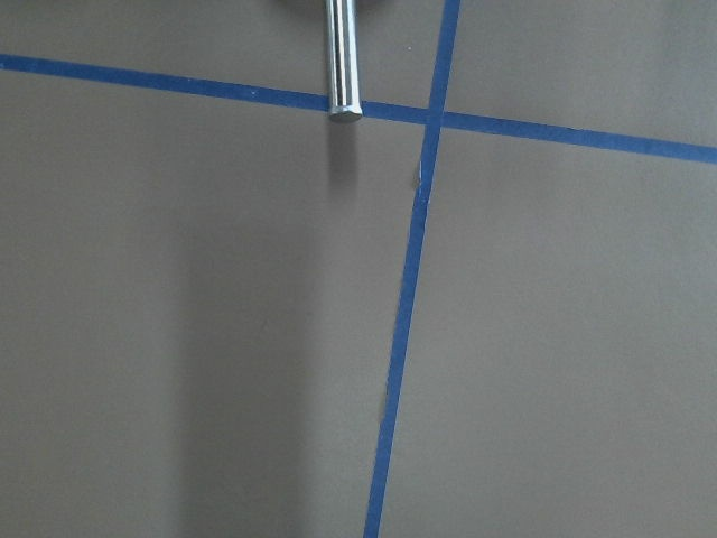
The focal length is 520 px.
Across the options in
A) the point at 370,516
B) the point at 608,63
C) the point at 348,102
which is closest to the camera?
the point at 348,102

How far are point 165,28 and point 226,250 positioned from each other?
5.82 inches

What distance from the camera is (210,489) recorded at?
358mm

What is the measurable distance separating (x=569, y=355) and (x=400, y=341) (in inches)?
4.37

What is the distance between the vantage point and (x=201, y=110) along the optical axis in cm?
33.7

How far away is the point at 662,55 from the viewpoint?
0.32 m

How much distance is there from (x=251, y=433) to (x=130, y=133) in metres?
0.21

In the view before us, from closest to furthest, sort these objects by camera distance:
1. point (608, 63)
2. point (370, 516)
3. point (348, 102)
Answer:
point (348, 102)
point (608, 63)
point (370, 516)

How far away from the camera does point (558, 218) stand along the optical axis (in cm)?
33.2

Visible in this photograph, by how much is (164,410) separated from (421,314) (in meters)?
0.19

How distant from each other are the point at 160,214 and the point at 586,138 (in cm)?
28.0

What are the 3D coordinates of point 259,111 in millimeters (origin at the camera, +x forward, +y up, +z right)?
(335, 101, -65)

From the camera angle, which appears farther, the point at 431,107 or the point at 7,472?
the point at 7,472

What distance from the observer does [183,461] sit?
357 millimetres

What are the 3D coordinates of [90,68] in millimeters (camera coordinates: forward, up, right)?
(337, 130, -176)

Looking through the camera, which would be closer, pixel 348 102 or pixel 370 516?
pixel 348 102

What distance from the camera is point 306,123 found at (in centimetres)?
33.4

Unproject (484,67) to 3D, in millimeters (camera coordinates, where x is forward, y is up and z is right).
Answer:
(327, 126, 79)

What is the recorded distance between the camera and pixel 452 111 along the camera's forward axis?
0.33 m

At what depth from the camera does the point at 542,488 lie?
1.140 feet

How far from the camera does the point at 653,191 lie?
32.8 centimetres

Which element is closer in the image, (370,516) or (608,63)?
(608,63)

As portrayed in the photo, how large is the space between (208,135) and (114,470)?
0.785 ft
